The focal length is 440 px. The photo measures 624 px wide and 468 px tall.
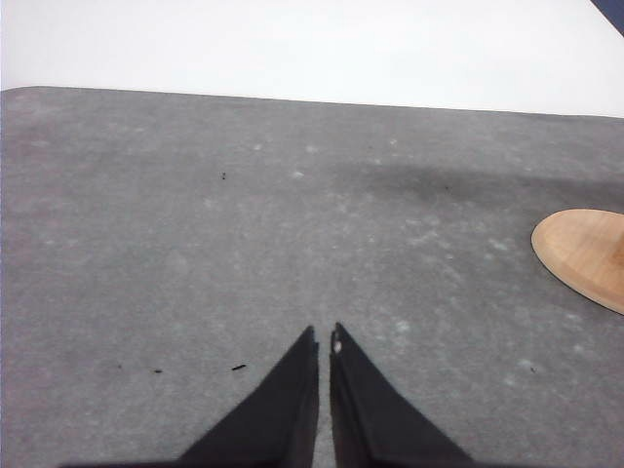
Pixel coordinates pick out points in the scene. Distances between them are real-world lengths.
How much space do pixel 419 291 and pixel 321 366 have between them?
22.7 centimetres

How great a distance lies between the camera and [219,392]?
0.239 m

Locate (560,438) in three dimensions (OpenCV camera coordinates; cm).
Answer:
(12.3, 10.7, 23.2)

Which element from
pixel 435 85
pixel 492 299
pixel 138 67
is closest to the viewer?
pixel 492 299

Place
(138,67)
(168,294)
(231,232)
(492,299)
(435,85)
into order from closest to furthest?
1. (168,294)
2. (492,299)
3. (231,232)
4. (138,67)
5. (435,85)

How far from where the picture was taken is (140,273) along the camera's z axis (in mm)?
318

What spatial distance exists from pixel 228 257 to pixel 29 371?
0.470 ft

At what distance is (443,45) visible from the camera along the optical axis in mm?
670

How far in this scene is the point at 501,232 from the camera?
40.4cm

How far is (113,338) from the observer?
26.6 cm

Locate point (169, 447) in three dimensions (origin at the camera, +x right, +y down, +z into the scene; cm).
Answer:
(-7.4, 10.2, 21.2)

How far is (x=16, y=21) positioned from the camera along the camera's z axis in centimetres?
61.6

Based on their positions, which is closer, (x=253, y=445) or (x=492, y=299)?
(x=253, y=445)

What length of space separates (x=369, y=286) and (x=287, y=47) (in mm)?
466

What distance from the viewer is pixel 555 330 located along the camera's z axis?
0.301 meters

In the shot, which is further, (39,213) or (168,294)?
(39,213)

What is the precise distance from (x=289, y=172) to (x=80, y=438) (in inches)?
12.70

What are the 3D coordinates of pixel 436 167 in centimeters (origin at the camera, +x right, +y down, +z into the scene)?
(13.1, -7.8, 51.9)

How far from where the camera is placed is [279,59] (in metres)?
0.668

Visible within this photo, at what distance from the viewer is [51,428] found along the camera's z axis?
21.5 centimetres

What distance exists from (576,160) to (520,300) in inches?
13.11

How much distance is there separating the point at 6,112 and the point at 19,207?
0.871 feet

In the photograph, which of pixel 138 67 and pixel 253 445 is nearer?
pixel 253 445
